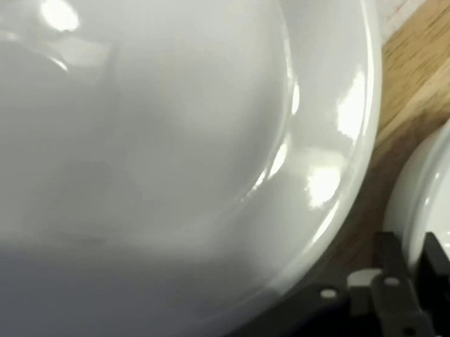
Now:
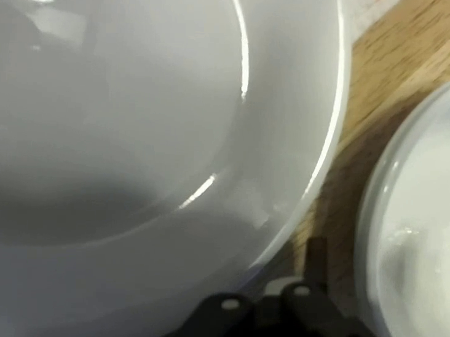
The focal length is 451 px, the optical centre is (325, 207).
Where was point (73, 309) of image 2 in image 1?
[151, 311]
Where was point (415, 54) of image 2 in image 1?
[431, 59]
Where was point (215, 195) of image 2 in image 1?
[267, 199]
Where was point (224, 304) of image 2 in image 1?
on the gripper
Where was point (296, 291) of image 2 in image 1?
on the gripper
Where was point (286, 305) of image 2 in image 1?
on the gripper
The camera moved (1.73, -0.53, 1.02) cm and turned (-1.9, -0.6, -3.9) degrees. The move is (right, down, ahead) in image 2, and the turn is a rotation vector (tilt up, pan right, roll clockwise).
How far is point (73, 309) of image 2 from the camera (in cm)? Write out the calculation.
Match in image 1: (151, 311)
Lens distortion: small
Without the rotation = (151, 311) rotated by (1.9, 0.6, 3.9) degrees = (151, 283)
Parallax in x = 151 − 73 = 78 px
Pixels from centre = 151 − 325 = -174 px
Depth = (focal length × move right − pixels from centre × move ahead) / parallax = (451 × 1.73 − (-174) × 1.02) / 78 = (780.23 − (-177.48)) / 78 = 957.71 / 78 = 12.3 cm
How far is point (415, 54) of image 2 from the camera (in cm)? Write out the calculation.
Match in image 1: (431, 59)
Lens distortion: small
Without the rotation = (431, 59) rotated by (1.9, 0.6, 3.9) degrees = (448, 50)
Parallax in x = 448 − 415 = 33 px
Pixels from centre = 448 − 325 = 123 px
Depth = (focal length × move right − pixels from centre × move ahead) / parallax = (451 × 1.73 − 123 × 1.02) / 33 = (780.23 − 125.46) / 33 = 654.77 / 33 = 19.8 cm
